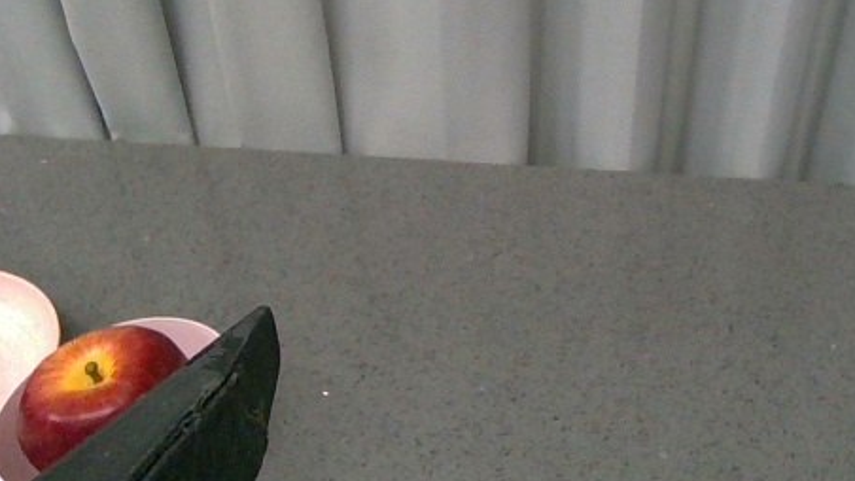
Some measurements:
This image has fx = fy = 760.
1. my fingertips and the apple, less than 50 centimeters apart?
Yep
